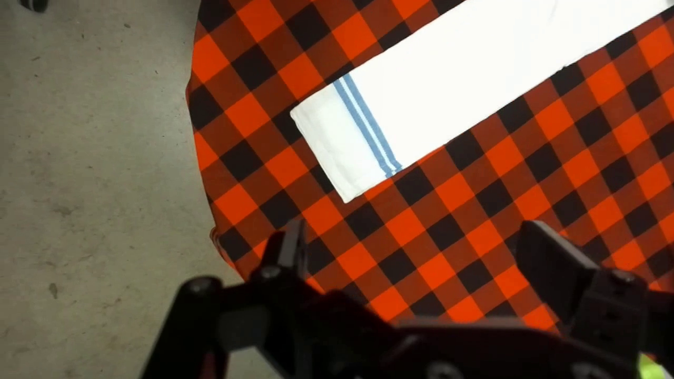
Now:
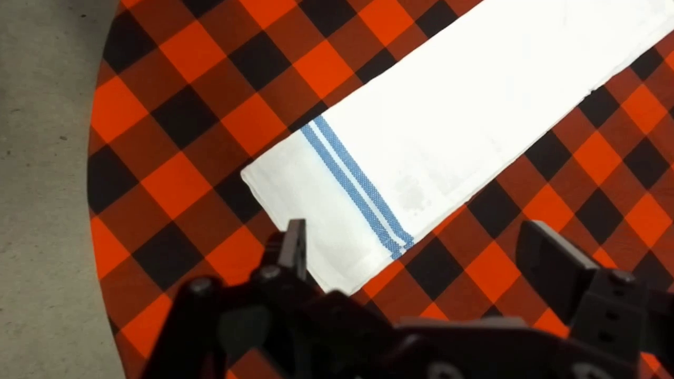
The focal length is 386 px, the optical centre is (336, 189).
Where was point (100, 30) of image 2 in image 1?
out of view
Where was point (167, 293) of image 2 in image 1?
[240, 184]
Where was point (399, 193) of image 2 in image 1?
[397, 134]
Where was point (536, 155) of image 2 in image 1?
[505, 114]
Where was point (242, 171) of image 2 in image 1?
[291, 111]
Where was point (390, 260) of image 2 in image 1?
[385, 178]
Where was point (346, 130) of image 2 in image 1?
[367, 85]
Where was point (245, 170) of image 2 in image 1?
[293, 110]
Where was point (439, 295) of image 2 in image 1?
[414, 204]
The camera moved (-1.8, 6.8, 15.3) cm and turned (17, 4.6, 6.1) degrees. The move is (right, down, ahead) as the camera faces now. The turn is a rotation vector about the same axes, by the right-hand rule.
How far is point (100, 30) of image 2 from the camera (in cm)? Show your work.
Same point in image 1: out of view, so can't triangulate
Depth by eye ≈ 102.1 cm
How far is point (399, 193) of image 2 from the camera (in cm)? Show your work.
Same point in image 1: (397, 134)
Lens distortion: small
Corrected for the turn = (397, 134) rotated by (-17, -4.6, -6.1) degrees = (365, 245)
Disparity in y = 245 - 193 = 52 px
Pixels from centre = 245 - 189 = 56 px
Depth = (focal length * move down - pixels from centre * move ahead) / disparity = (386 * 6.8 - 56 * 15.3) / 52 = (2624.8 - 856.8) / 52 = 1768 / 52 = 34.0 cm
